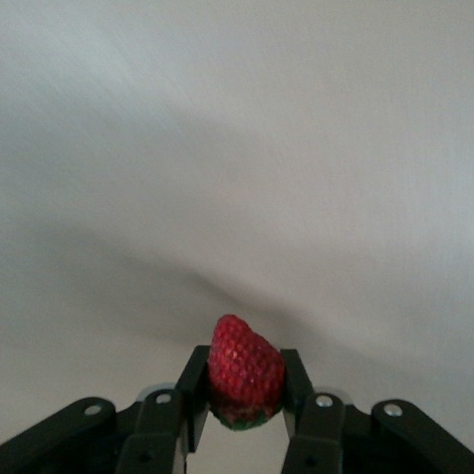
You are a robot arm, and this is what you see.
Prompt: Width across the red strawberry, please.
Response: ~2.7 cm.

